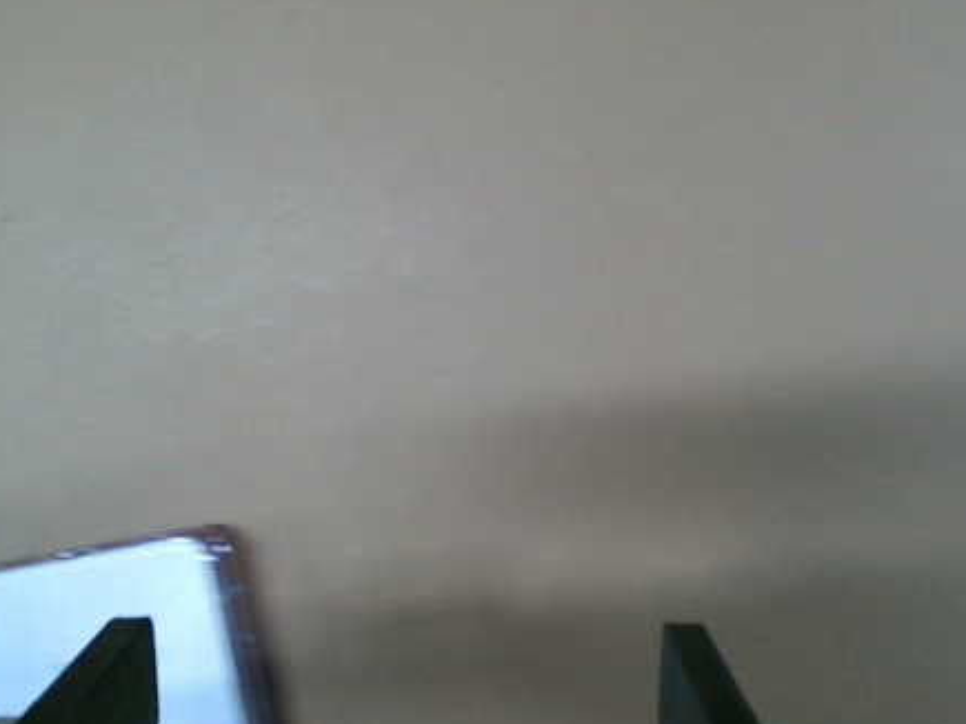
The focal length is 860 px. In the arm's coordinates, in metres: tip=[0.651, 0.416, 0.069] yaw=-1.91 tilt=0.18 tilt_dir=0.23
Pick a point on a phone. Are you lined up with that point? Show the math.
Phone: pixel (194, 651)
Spot straight below the gripper: (457, 562)
Error right in the image: about -0.068 m
Error up in the image: about -0.021 m
Image right, in the arm's axes = (cos(yaw), sin(yaw)) = (cos(-1.91), sin(-1.91)) = (-0.333, -0.943)
Image up, in the arm's axes = (-sin(yaw), cos(yaw)) = (0.943, -0.333)
Move = error right * image right + error up * image up = -0.068 * (-0.333, -0.943) + (-0.021) * (0.943, -0.333) = (0.003, 0.071) m
New position = tip + move = (0.651, 0.416) + (0.003, 0.071) = (0.654, 0.487) m
Distance to move = sqrt(0.003^2 + 0.071^2) = 0.071 m
Lined up (within 0.02 m)? 0.071 >= 0.02, so no
